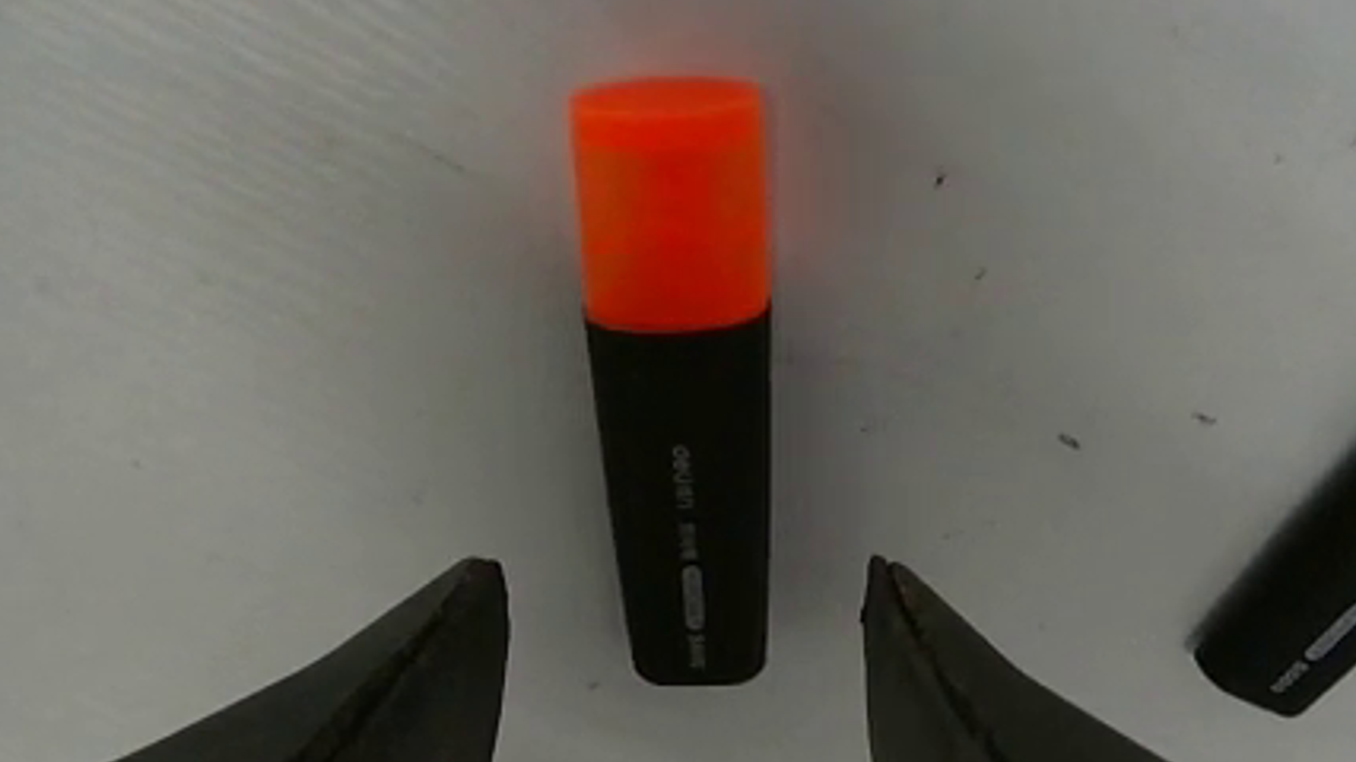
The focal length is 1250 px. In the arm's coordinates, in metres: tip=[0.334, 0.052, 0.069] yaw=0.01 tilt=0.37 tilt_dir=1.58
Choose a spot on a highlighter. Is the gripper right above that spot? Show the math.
Highlighter: at (665, 147)
Where the gripper would land: (693, 417)
Error right in the picture ≈ -0.004 m
Error up in the picture ≈ 0.041 m
Picture right, in the arm's axes = (cos(yaw), sin(yaw)) = (cos(0.01), sin(0.01)) = (1.000, 0.010)
Picture up, in the arm's axes = (-sin(yaw), cos(yaw)) = (-0.010, 1.000)
Move = error right × picture right + error up × picture up = -0.004 × (1.000, 0.010) + 0.041 × (-0.010, 1.000) = (-0.004, 0.041) m
Goal = tip + move = (0.334, 0.052) + (-0.004, 0.041) = (0.330, 0.093) m
Length of the move = √((-0.004)² + 0.041²) = 0.041 m
Lined up (within 0.02 m)? 0.041 ≥ 0.02, so no
